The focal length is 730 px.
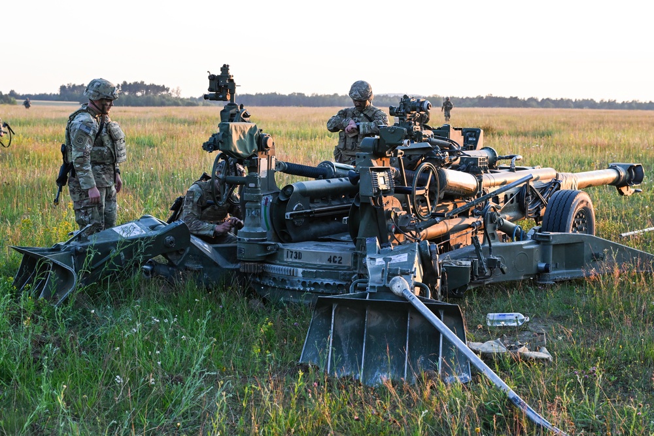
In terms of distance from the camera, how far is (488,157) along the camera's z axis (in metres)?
8.50

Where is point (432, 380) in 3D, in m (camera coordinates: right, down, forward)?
(0.71, 1.10, 4.94)

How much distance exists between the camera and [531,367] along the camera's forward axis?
17.6 feet

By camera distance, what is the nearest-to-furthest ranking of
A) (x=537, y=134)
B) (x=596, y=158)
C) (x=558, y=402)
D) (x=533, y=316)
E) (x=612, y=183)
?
(x=558, y=402) → (x=533, y=316) → (x=612, y=183) → (x=596, y=158) → (x=537, y=134)

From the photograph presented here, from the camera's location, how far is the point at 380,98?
6462cm

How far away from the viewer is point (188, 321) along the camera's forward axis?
239 inches

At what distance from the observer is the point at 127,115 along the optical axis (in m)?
37.8

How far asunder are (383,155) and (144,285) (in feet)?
8.41

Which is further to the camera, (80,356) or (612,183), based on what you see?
(612,183)

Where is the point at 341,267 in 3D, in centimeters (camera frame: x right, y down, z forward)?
(13, 43, 634)

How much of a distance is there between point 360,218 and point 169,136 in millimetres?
15347

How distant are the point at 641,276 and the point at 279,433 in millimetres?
4836

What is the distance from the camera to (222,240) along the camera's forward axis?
25.1 ft

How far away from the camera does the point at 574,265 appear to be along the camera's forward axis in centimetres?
766

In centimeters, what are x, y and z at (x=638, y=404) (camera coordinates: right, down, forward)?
(204, 122, 479)

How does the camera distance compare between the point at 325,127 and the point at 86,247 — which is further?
the point at 325,127

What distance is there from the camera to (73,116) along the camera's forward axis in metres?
7.90

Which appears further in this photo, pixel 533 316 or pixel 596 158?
pixel 596 158

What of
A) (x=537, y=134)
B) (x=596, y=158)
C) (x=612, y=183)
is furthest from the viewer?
(x=537, y=134)

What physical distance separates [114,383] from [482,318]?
10.9 feet

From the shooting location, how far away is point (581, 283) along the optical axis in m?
7.91

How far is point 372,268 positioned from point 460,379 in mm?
1076

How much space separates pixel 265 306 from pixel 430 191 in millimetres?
1860
